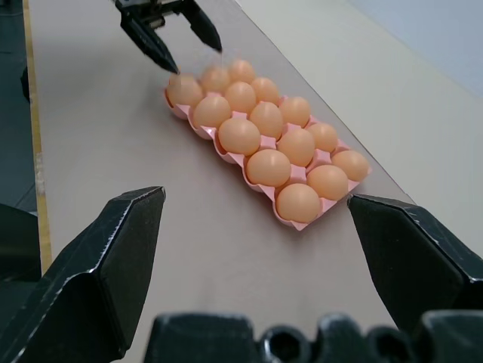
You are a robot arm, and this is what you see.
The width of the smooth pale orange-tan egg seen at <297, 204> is 40 mm.
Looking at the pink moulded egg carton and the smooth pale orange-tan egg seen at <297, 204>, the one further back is the pink moulded egg carton.
